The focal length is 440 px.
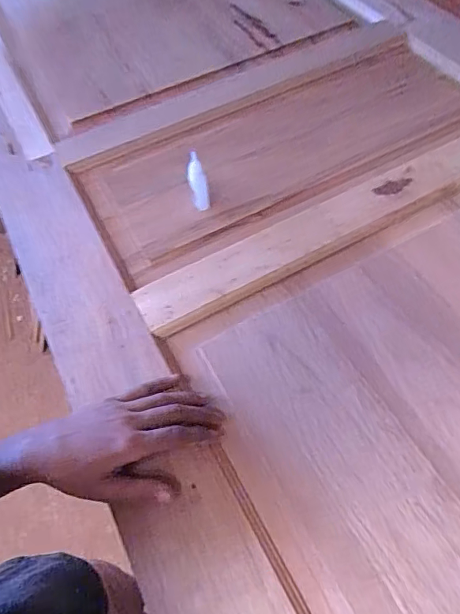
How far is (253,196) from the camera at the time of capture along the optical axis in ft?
1.917

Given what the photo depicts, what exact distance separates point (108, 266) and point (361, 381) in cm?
32.1

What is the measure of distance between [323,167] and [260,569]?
1.614 feet

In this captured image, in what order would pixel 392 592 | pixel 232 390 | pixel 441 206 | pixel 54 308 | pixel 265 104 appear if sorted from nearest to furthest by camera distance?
pixel 392 592 < pixel 232 390 < pixel 54 308 < pixel 441 206 < pixel 265 104

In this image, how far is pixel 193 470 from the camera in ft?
1.269

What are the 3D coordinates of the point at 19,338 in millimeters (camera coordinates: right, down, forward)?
(-831, 125, 1725)

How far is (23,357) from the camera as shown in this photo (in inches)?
66.59

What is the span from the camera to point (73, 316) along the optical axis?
49.0 cm

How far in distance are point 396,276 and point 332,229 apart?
0.312 ft

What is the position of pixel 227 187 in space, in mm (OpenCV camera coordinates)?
(-4, -159, 586)

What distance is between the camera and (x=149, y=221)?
57.1cm

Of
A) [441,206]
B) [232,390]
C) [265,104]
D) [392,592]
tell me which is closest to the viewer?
[392,592]

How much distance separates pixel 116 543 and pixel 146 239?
3.948 feet

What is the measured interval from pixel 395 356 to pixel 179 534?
10.74 inches

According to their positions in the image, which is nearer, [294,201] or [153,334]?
[153,334]

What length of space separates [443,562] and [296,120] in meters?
0.582

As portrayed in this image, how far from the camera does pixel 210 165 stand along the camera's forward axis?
0.605 meters

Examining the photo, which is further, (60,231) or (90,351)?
(60,231)

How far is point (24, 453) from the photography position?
36.9 cm

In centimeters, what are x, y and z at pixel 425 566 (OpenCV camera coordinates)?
(15.9, 21.2, 35.7)

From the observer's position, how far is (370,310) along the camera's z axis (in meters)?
0.488

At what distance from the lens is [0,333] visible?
1740 mm

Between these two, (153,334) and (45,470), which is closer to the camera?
(45,470)
